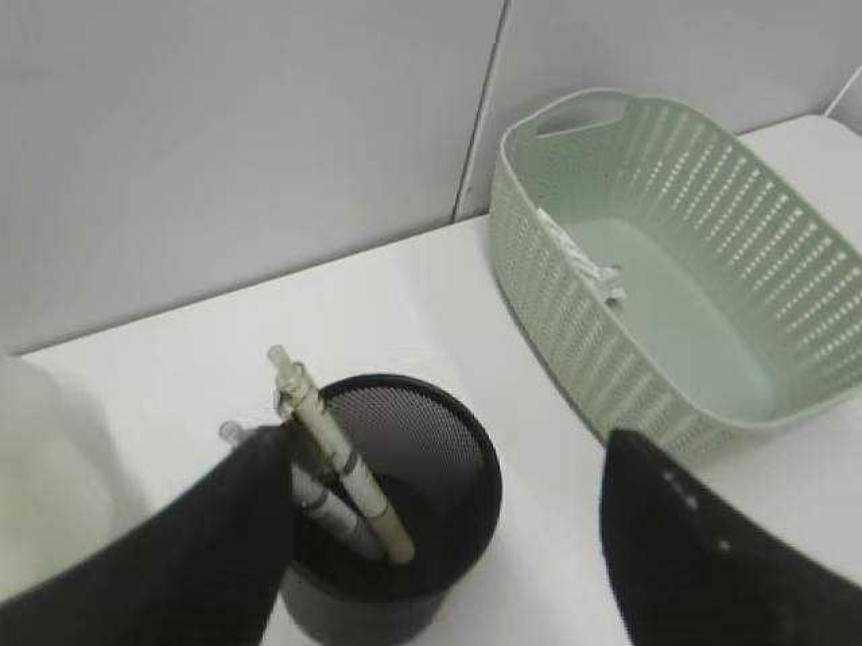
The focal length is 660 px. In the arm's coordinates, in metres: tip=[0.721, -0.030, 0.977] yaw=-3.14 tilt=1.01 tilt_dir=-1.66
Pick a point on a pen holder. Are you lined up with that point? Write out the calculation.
Pen holder: pixel (451, 464)
Where the gripper would land if lowered straight down: (387, 609)
Gap right in the picture: about 0.024 m
Gap up in the picture: about 0.058 m
Picture right, in the arm's axes = (cos(yaw), sin(yaw)) = (cos(-3.14), sin(-3.14)) = (-1.000, -0.002)
Picture up, in the arm's axes = (-sin(yaw), cos(yaw)) = (0.002, -1.000)
Move = gap right * picture right + gap up * picture up = 0.024 * (-1.000, -0.002) + 0.058 * (0.002, -1.000) = (-0.024, -0.058) m
New position = tip + move = (0.721, -0.030) + (-0.024, -0.058) = (0.697, -0.088) m
Distance to move = sqrt((-0.024)^2 + (-0.058)^2) = 0.063 m
Lined up (within 0.02 m)? 0.063 >= 0.02, so no
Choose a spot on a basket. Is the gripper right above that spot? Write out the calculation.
Basket: pixel (674, 298)
Where the gripper would land if lowered straight down: (387, 609)
Gap right in the picture: about 0.182 m
Gap up in the picture: about 0.212 m
Picture right, in the arm's axes = (cos(yaw), sin(yaw)) = (cos(-3.14), sin(-3.14)) = (-1.000, -0.002)
Picture up, in the arm's axes = (-sin(yaw), cos(yaw)) = (0.002, -1.000)
Move = gap right * picture right + gap up * picture up = 0.182 * (-1.000, -0.002) + 0.212 * (0.002, -1.000) = (-0.182, -0.212) m
New position = tip + move = (0.721, -0.030) + (-0.182, -0.212) = (0.539, -0.242) m
Distance to move = sqrt((-0.182)^2 + (-0.212)^2) = 0.279 m
Lined up (within 0.02 m)? 0.279 >= 0.02, so no
